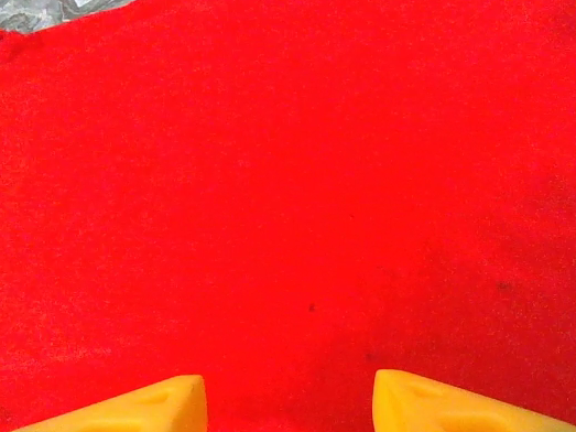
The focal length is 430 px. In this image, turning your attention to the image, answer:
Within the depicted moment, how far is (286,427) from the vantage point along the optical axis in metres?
0.14

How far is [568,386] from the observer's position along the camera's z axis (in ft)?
0.38

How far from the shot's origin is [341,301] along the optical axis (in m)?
0.15

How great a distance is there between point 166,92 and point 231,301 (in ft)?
0.39

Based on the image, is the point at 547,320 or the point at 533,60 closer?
the point at 547,320

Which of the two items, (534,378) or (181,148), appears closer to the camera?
(534,378)

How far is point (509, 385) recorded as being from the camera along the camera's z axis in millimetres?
122

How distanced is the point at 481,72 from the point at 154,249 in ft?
0.49

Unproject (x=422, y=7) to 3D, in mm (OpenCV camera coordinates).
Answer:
(56, -88, 183)

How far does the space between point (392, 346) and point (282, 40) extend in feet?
0.48

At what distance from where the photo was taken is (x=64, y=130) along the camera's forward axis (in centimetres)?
24.2

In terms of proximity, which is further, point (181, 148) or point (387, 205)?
point (181, 148)

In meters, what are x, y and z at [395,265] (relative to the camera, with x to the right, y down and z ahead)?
(0.037, 0.017, 0.146)

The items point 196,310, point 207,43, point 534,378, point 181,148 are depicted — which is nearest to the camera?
point 534,378

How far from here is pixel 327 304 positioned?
15.0cm

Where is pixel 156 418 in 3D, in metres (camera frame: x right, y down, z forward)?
(-0.022, 0.034, 0.070)

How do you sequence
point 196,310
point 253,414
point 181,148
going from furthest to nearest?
point 181,148, point 196,310, point 253,414

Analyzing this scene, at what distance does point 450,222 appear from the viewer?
145mm

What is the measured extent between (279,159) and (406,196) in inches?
2.19

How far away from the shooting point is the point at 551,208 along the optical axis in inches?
5.33

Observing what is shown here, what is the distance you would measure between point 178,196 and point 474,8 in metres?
0.14

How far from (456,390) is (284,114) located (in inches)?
5.42

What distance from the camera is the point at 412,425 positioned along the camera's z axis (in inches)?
2.63
